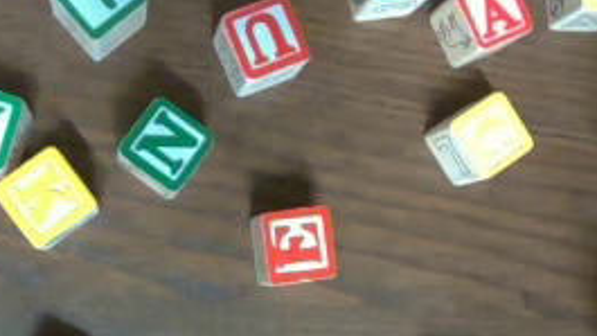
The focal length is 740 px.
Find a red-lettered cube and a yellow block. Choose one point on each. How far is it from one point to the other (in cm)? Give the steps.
Red-lettered cube: at (293, 237), depth ≈ 30.5 cm
Yellow block: at (43, 195), depth ≈ 28.9 cm
Gap across the image ≈ 10.1 cm
Depth gap = 30.5 - 28.9 = 1.6 cm
Distance = √(gap across the image² + depth gap²) = √(10.1² + 1.6²) = 10.2 cm
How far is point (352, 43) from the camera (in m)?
0.345
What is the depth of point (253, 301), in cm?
33.2
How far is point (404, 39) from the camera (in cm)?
35.0
